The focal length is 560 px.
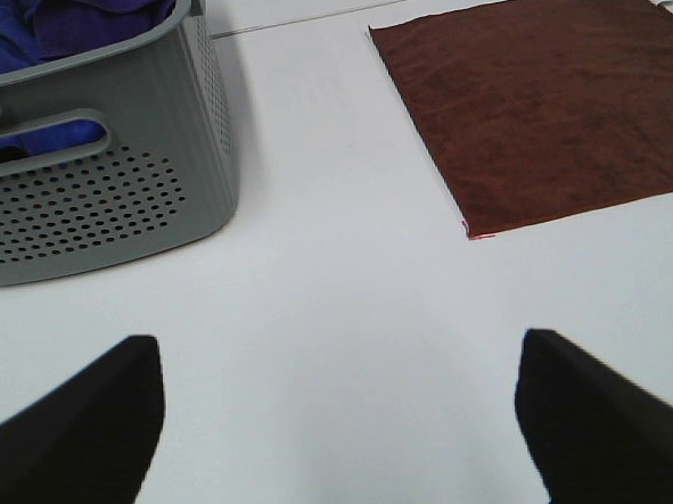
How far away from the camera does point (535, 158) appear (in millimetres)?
498

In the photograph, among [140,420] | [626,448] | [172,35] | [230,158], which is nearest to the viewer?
[626,448]

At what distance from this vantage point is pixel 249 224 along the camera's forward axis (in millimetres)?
481

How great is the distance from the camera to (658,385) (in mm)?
367

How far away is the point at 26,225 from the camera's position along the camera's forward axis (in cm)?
40.6

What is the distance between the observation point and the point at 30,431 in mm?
81

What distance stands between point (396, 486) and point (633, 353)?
0.182m

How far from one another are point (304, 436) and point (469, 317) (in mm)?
142

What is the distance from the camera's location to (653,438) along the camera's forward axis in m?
0.078

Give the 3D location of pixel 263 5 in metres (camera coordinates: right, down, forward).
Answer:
(-0.094, -0.318, 0.711)

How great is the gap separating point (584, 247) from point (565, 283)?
0.040 metres

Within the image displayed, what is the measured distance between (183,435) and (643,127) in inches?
18.21

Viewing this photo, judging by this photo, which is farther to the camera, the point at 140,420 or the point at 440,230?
the point at 440,230

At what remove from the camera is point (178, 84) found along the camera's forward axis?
0.353m

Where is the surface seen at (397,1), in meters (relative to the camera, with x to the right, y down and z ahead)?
(0.077, -0.313, 0.691)

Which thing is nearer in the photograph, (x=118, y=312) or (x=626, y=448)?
(x=626, y=448)

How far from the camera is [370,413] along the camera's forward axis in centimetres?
37.2

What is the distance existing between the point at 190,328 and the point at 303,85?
0.302 m

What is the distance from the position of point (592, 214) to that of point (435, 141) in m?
0.151

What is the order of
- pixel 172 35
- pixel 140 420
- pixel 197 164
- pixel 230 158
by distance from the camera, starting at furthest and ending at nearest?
pixel 230 158 → pixel 197 164 → pixel 172 35 → pixel 140 420

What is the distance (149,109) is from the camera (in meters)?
0.355

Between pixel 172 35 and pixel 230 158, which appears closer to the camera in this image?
pixel 172 35

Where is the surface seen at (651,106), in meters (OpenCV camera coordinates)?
(0.293, -0.136, 0.521)
